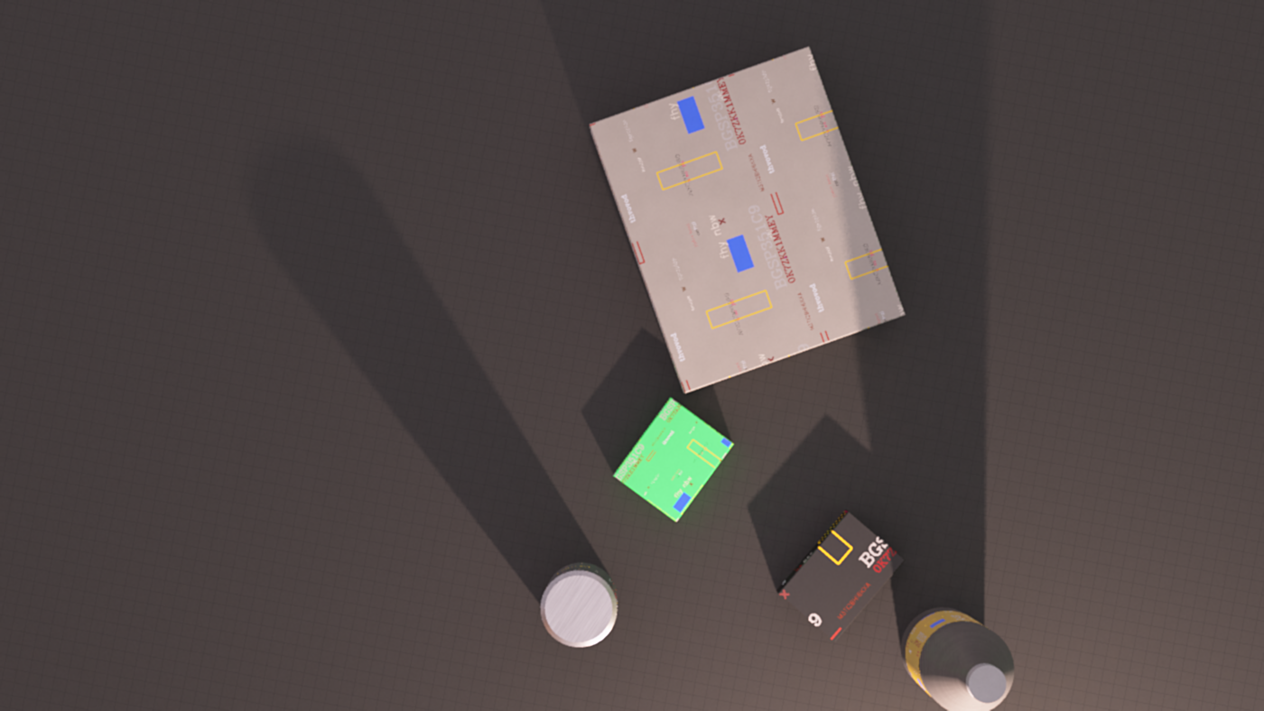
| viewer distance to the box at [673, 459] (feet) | 7.7 |
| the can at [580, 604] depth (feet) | 7.4 |
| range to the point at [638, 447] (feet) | 7.7 |
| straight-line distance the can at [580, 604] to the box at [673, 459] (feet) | 0.6 |
